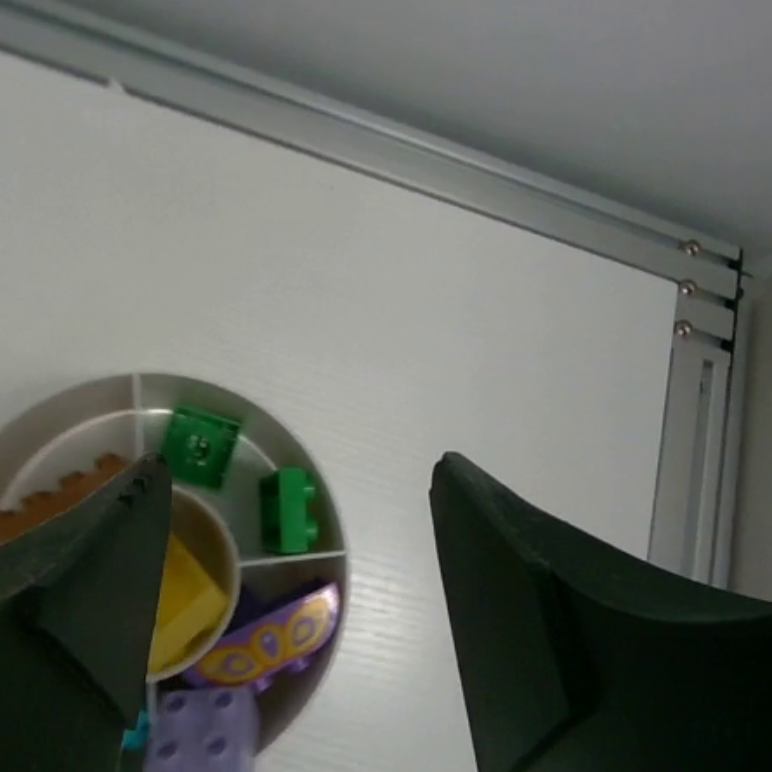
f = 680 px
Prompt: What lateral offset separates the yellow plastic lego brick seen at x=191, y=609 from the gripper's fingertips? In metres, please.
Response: My estimate is 0.036 metres to the left.

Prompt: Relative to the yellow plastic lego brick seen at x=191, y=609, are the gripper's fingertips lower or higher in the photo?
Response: The gripper's fingertips are higher in the photo.

